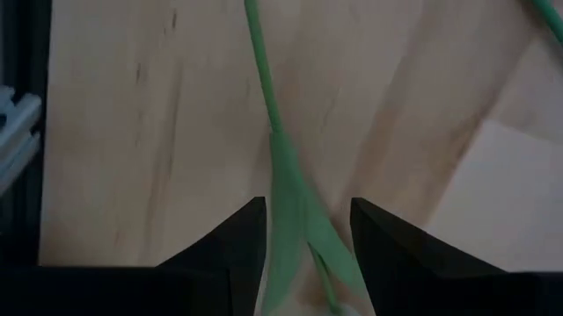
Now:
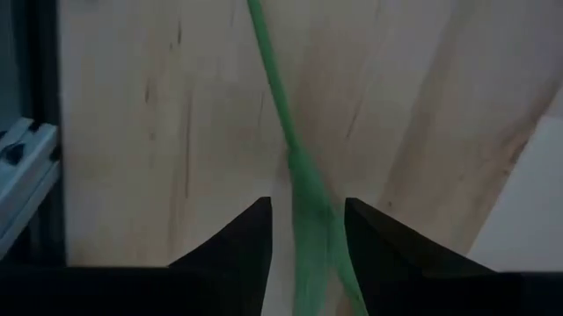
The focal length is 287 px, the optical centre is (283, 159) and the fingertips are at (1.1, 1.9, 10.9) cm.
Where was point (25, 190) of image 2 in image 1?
[3, 161]
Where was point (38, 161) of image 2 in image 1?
[18, 133]
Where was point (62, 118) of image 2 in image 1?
[47, 90]
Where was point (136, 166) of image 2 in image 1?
[120, 144]
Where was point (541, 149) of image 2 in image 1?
[482, 148]
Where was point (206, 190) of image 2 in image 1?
[188, 171]
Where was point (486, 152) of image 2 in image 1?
[439, 147]
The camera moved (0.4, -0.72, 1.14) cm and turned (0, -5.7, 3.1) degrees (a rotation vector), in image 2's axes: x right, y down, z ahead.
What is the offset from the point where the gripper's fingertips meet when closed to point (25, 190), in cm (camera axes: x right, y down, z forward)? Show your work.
Match in image 1: (3, 161)
Lens distortion: small
With the camera's turn undone = (3, 161) rotated by (0, 5.7, -3.1) degrees = (54, 174)
Disparity in x = 54 - 25 = 29 px
Pixels from centre = 54 - 283 = -229 px
Depth = (focal length * move right - pixels from centre * move ahead) / disparity = (287 * 0.4 - (-229) * 1.14) / 29 = (114.8 - (-261.06)) / 29 = 375.86 / 29 = 13.0 cm
Right of the camera ~ -11.9 cm
Down from the camera ~ 1.4 cm
From the fingertips = (right, down, depth) - fingertips = (-11.9, 1.4, 13.0) - (1.1, 1.9, 10.9) = (-13.0, -0.5, 2.1) cm
If I closed now, would that point be between the fingertips? no
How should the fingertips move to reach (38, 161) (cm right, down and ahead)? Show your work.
Match in image 1: (18, 133)
Lens distortion: small
With the camera's turn undone = (18, 133) rotated by (0, 5.7, -3.1) degrees = (66, 148)
Disparity in x = 66 - 38 = 28 px
Pixels from centre = 66 - 283 = -217 px
Depth = (focal length * move right - pixels from centre * move ahead) / disparity = (287 * 0.4 - (-217) * 1.14) / 28 = (114.8 - (-247.38)) / 28 = 362.18 / 28 = 12.9 cm
Right of the camera ~ -11.2 cm
Down from the camera ~ 0.1 cm
From the fingertips = (right, down, depth) - fingertips = (-11.2, 0.1, 12.9) - (1.1, 1.9, 10.9) = (-12.3, -1.8, 2.0) cm
If I closed now, would that point be between the fingertips? no
